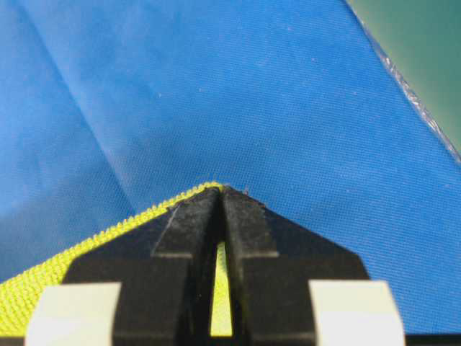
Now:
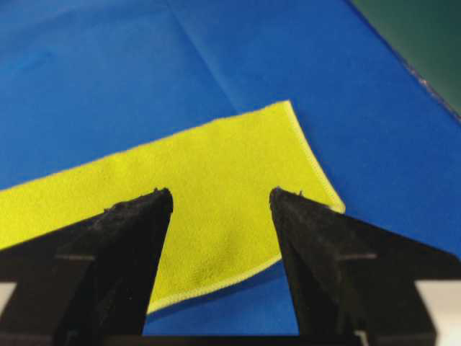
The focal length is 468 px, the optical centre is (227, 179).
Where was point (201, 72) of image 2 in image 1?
[45, 86]
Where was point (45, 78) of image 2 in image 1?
out of view
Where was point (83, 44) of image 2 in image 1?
out of view
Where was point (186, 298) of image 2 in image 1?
out of view
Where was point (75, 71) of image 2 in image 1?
out of view
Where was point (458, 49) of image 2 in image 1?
[458, 25]
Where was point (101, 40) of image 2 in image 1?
out of view
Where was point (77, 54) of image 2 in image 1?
out of view
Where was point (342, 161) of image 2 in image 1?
hidden
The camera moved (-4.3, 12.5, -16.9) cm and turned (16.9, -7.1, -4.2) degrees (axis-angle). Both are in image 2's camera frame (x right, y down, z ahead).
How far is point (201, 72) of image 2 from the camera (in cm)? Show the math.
Match in image 1: (45, 86)
Lens distortion: small
Corrected for the turn = (45, 86) rotated by (-16.9, 7.1, 4.2) degrees = (114, 216)
Parallax in y = 216 - 72 = 144 px
Pixels from centre = 216 - 179 = 37 px
Depth = (focal length * move down - pixels from centre * move ahead) / parallax = (468 * 12.5 - 37 * (-16.9)) / 144 = (5850 - (-625.3)) / 144 = 6475.3 / 144 = 45.0 cm
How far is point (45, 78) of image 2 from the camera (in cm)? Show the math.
Match in image 1: out of view, so can't triangulate
Depth: about 45.8 cm
